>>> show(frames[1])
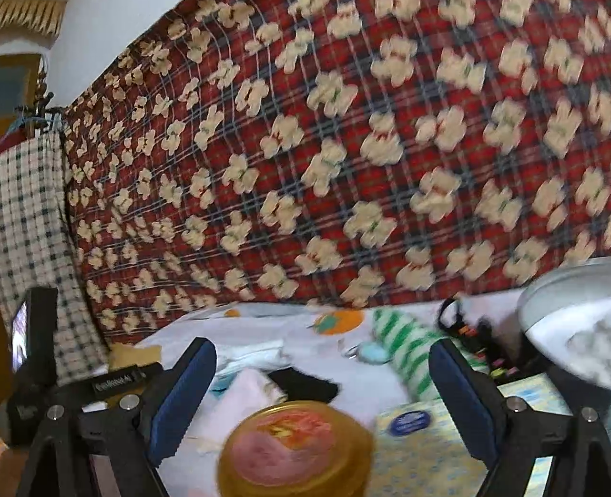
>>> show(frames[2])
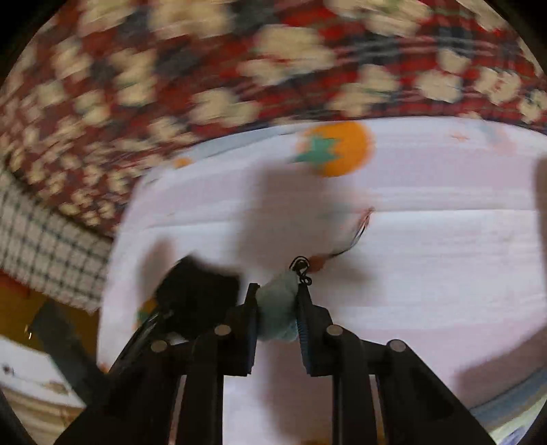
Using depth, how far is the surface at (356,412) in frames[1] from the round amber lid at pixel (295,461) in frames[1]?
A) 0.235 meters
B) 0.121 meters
B)
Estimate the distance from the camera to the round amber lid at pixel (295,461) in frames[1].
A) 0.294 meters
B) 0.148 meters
B)
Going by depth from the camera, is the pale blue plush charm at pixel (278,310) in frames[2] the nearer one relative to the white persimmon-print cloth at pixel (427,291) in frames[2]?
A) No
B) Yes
B)
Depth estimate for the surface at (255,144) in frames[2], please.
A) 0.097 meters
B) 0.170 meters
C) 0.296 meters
C)
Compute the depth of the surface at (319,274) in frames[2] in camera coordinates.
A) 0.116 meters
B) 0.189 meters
B)
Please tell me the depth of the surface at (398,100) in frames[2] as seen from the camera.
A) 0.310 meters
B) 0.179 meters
B)
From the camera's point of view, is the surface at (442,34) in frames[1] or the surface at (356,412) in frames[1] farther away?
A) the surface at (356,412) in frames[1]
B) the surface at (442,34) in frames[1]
B)
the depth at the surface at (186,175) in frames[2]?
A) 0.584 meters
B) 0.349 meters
B)
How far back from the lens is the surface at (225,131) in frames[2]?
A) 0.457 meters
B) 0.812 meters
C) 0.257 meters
C)
